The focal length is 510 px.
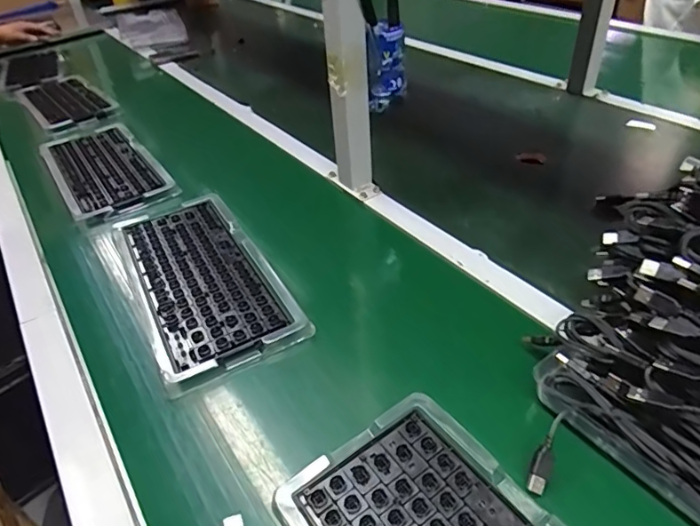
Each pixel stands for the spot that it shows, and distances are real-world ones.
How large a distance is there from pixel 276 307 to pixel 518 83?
729 millimetres

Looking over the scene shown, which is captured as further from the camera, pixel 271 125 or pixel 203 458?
pixel 271 125

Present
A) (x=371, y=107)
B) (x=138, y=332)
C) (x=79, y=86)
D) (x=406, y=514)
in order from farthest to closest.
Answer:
(x=79, y=86) → (x=371, y=107) → (x=138, y=332) → (x=406, y=514)

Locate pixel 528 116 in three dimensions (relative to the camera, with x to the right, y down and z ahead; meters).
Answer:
(0.365, -0.299, 1.043)

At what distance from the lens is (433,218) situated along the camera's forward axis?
673 mm

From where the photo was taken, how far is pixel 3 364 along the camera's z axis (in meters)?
1.051

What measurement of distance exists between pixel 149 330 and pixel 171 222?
223 millimetres

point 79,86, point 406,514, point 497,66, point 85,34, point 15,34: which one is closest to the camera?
point 406,514

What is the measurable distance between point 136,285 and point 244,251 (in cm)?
13.9

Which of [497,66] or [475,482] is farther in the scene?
[497,66]

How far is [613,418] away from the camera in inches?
15.72

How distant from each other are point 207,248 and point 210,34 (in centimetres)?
188.6

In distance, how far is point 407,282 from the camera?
0.869 metres

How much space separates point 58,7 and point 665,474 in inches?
101.33

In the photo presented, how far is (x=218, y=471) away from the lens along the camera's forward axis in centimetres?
42.2

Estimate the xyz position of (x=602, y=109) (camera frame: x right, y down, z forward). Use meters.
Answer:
(0.493, -0.299, 0.994)

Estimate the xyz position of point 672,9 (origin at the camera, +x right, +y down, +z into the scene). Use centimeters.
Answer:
(89.4, -70.4, 141.5)

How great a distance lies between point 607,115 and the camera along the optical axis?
3.284 ft

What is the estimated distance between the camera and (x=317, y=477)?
1.317ft

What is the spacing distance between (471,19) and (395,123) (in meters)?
0.940

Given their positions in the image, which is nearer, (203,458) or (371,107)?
(203,458)

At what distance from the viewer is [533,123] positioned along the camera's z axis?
1.051 metres

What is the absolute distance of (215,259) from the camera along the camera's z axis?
645mm
